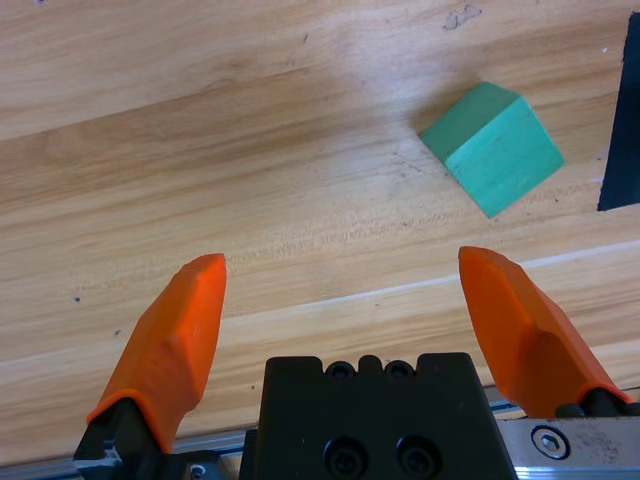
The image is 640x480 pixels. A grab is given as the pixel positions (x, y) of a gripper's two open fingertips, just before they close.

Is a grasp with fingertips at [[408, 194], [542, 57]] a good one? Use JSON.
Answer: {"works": true}

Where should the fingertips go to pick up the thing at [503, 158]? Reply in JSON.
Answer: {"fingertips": [[428, 184], [534, 96]]}

